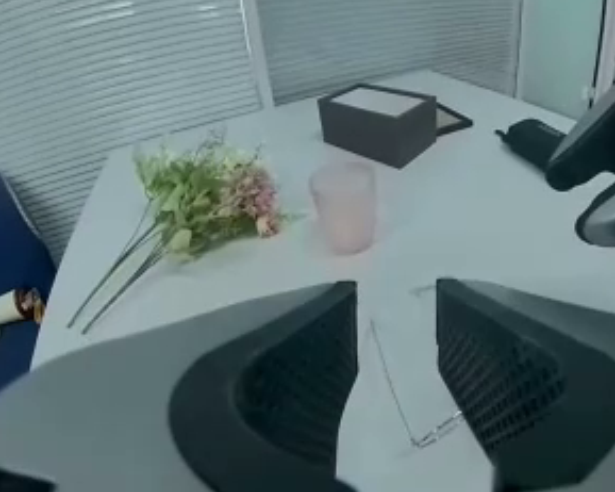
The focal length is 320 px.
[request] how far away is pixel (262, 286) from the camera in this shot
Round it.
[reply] Roughly 40 cm from the viewpoint.
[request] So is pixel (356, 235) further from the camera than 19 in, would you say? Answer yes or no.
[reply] no
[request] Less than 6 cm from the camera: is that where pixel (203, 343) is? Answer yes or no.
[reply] no
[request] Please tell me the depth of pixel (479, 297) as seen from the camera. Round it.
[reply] Somewhere near 9 cm.
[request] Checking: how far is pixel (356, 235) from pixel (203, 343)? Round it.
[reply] Straight line: 31 cm.
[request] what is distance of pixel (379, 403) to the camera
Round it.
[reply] Around 28 cm.
